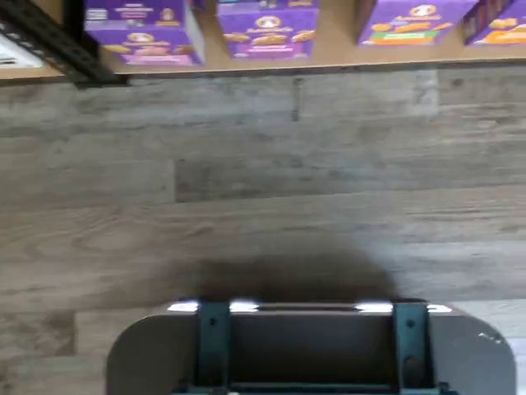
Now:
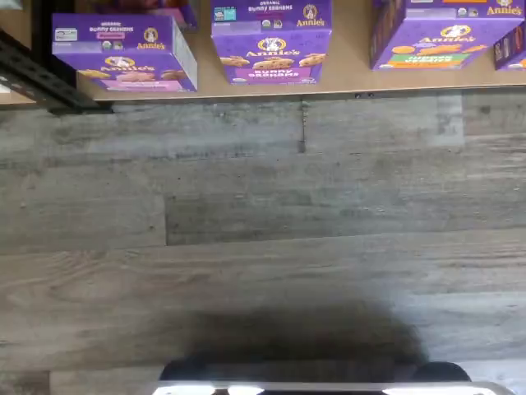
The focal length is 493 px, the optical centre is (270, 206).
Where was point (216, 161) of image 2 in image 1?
[220, 129]
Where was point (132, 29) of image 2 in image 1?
[152, 9]
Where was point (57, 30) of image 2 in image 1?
[89, 11]
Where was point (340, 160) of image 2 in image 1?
[329, 128]
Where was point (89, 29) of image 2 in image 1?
[116, 9]
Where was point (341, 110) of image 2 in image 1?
[330, 84]
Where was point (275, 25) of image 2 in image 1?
[271, 4]
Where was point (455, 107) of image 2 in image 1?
[430, 80]
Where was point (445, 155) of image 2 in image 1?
[420, 123]
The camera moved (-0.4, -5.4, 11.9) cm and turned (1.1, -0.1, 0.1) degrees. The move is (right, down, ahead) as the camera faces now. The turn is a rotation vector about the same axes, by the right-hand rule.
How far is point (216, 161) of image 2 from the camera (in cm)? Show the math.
In image 1: (220, 129)
Lens distortion: small
With the camera's turn undone = (220, 129) rotated by (-1.1, 0.1, -0.1) degrees = (221, 139)
Shift in y = 139 − 161 = -22 px
Pixels from centre = 139 − 206 = -67 px
Depth = (focal length × move down − pixels from centre × move ahead) / shift = (493 × (-5.4) − (-67) × 11.9) / (-22) = (-2662.2 − (-797.3)) / (-22) = -1864.9 / (-22) = 84.8 cm
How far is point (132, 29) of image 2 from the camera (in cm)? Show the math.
In image 1: (152, 9)
Lens distortion: small
With the camera's turn undone = (152, 9) rotated by (-1.1, 0.1, -0.1) degrees = (153, 20)
Shift in x = 153 − 132 = 21 px
Pixels from centre = 153 − 270 = -117 px
Depth = (focal length × move right − pixels from centre × move ahead) / shift = (493 × (-0.4) − (-117) × 11.9) / 21 = (-197.2 − (-1392.3)) / 21 = 1195.1 / 21 = 56.9 cm
